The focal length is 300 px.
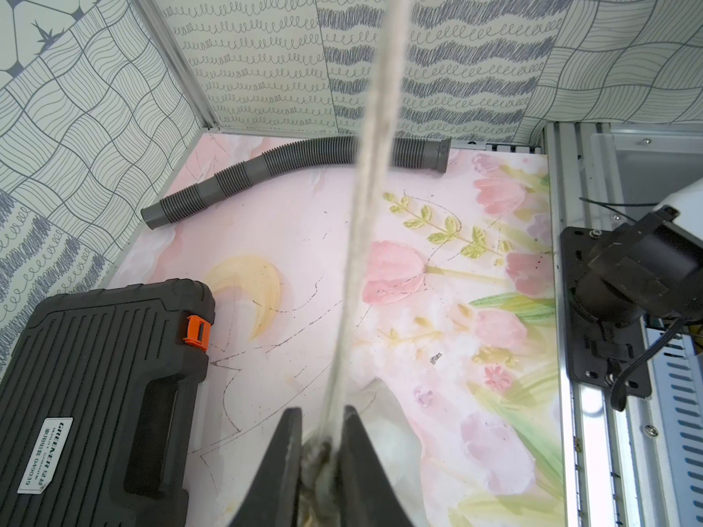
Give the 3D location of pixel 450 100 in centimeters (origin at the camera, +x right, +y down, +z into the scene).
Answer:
(17.7, -28.1, 56.0)

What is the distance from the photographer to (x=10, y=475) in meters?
0.301

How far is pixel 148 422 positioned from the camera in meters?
0.338

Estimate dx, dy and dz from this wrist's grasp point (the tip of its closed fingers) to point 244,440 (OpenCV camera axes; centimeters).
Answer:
(-12.9, 16.5, 27.6)

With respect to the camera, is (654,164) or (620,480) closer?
(620,480)

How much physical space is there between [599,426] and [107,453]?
53.9 cm

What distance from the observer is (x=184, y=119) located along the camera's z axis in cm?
65.1

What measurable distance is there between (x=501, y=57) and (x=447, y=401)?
0.484 metres

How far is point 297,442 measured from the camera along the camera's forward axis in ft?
0.263

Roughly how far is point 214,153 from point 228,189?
0.151 m

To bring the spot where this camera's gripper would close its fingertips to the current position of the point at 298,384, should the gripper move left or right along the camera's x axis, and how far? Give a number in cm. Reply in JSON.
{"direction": "left", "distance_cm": 6.3}

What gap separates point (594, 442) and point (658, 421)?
0.066 metres

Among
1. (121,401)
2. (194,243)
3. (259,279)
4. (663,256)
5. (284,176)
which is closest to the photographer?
(663,256)

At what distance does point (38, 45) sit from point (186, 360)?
1.572ft

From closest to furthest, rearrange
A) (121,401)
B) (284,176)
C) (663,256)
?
(663,256), (121,401), (284,176)

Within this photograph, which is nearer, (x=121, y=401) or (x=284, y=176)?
(x=121, y=401)

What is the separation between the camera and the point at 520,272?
1.449ft

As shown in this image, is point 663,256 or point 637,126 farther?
point 637,126

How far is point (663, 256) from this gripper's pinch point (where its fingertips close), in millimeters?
330

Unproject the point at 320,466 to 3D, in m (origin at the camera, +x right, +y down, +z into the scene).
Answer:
(-0.009, 0.052, 0.082)

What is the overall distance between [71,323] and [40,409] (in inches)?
4.07

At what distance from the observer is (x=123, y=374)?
1.129 ft

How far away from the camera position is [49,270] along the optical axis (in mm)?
434

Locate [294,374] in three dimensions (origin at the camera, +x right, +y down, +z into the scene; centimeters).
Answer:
(-8.0, 14.2, 40.3)

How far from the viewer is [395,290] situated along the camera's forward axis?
1.462 feet

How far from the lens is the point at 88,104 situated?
1.467ft

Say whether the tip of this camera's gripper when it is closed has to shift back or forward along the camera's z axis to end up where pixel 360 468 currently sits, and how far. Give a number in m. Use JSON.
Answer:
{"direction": "back", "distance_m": 0.025}
